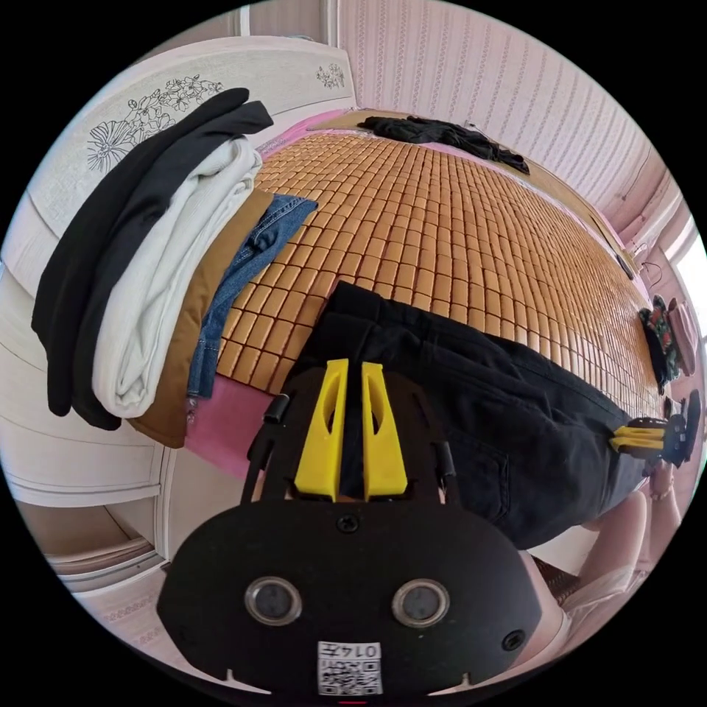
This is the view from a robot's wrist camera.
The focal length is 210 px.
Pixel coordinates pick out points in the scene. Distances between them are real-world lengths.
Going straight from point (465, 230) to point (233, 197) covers 45 centimetres.
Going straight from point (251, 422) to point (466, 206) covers 67 centimetres.
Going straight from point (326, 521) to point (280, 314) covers 29 centimetres.
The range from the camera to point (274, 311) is 29 centimetres.
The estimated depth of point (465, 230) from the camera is 38 centimetres.
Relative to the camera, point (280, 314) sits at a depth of 29 centimetres.
